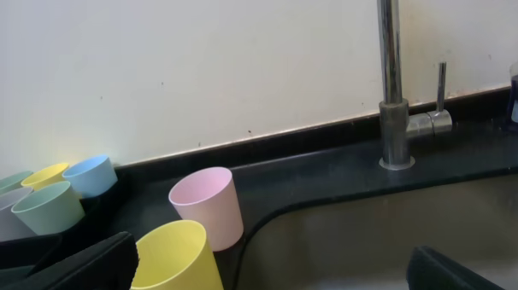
lateral correction for the pink cup @ column 192, row 204: 0.09 metres left
the faucet left-right relation to gripper: right
axial distance tip to the pink cup @ column 192, row 204: 0.16 metres
